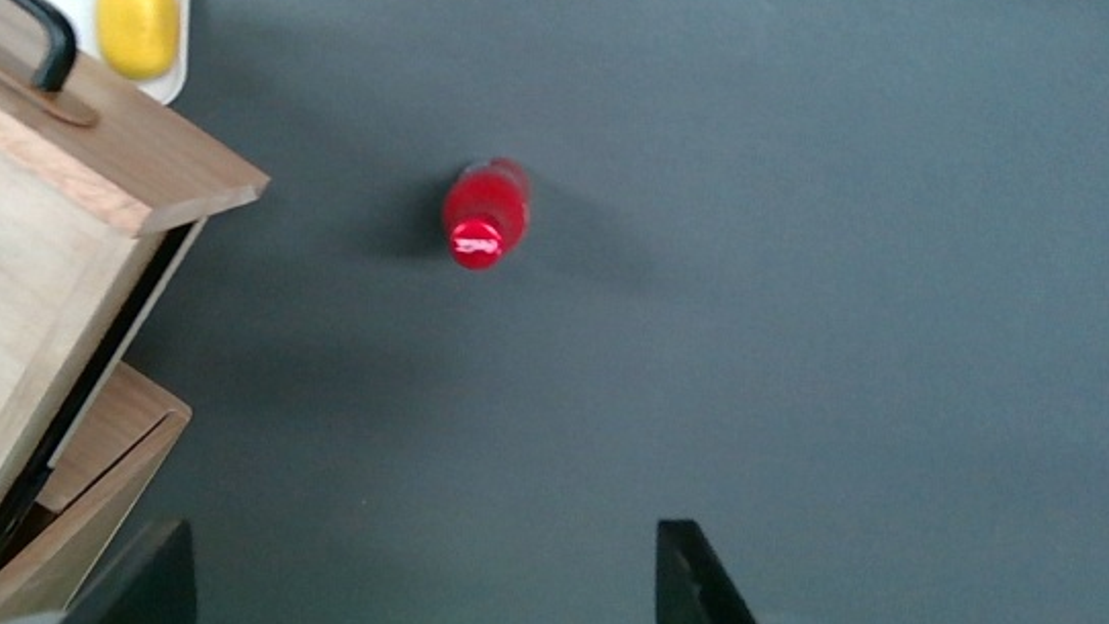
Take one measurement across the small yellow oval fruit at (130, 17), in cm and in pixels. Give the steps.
Physical size ≈ 5.5 cm
Edges: (95, 17), (179, 17)
Size in the image = 179 - 95 = 84 px
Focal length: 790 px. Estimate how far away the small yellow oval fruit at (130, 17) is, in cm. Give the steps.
Distance = focal length · physical size / size in the image = 790 · 5.5 / 84 = 51.7 cm
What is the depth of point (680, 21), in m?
0.55
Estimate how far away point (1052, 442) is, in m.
0.61
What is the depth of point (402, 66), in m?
0.57
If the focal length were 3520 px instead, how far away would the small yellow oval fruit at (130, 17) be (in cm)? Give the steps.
Distance = focal length · physical size / size in the image = 3520 · 5.5 / 84 = 230.5 cm
